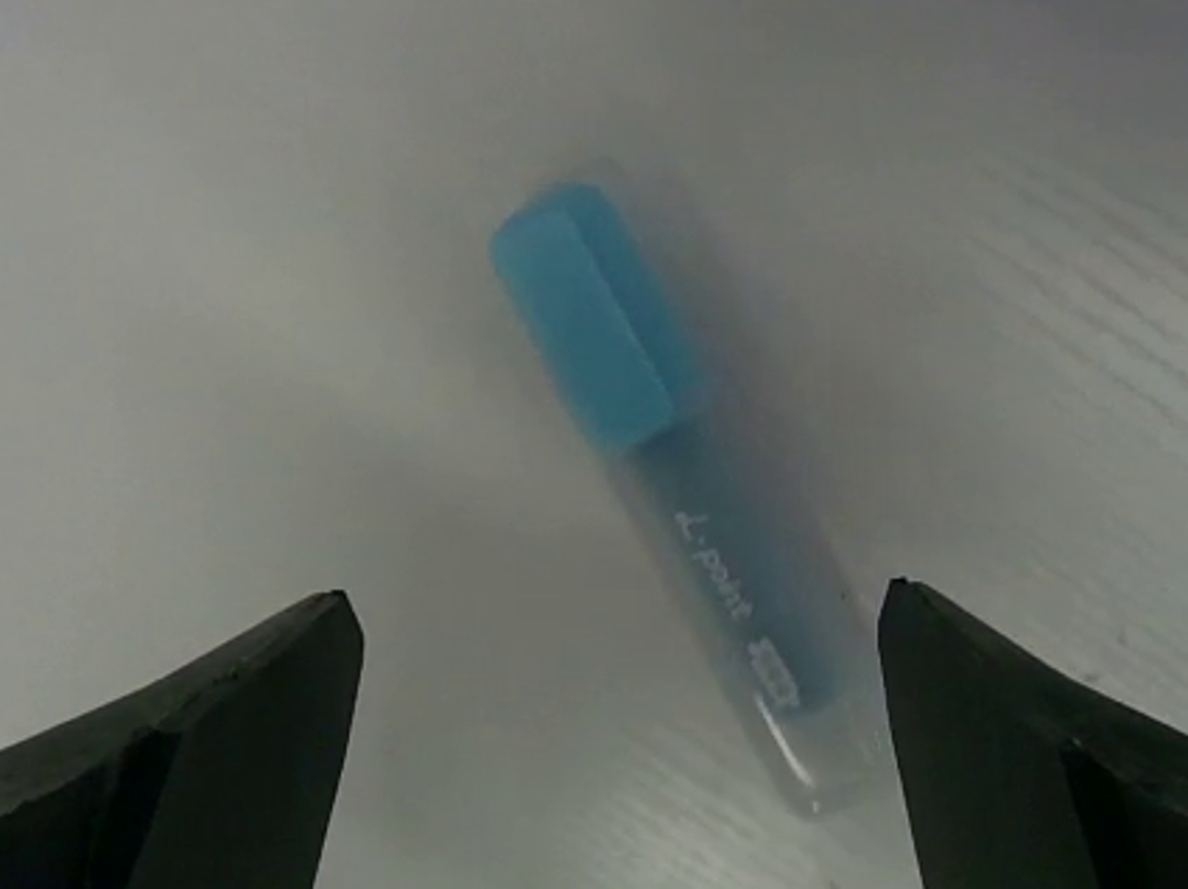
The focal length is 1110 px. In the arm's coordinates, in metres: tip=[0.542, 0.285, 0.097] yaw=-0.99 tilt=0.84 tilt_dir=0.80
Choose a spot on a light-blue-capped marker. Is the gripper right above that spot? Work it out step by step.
Light-blue-capped marker: at (753, 568)
Spot straight below the gripper: (702, 547)
Error right in the picture ≈ 0.010 m
Error up in the picture ≈ -0.004 m
Picture right, in the arm's axes = (cos(yaw), sin(yaw)) = (cos(-0.99), sin(-0.99)) = (0.549, -0.836)
Picture up, in the arm's axes = (-sin(yaw), cos(yaw)) = (0.836, 0.549)
Move = error right × picture right + error up × picture up = 0.010 × (0.549, -0.836) + (-0.004) × (0.836, 0.549) = (0.002, -0.011) m
New position = tip + move = (0.542, 0.285) + (0.002, -0.011) = (0.544, 0.274) m
Distance to move = √(0.002² + (-0.011)²) = 0.011 m
Lined up (within 0.02 m)? 0.011 < 0.02, so yes
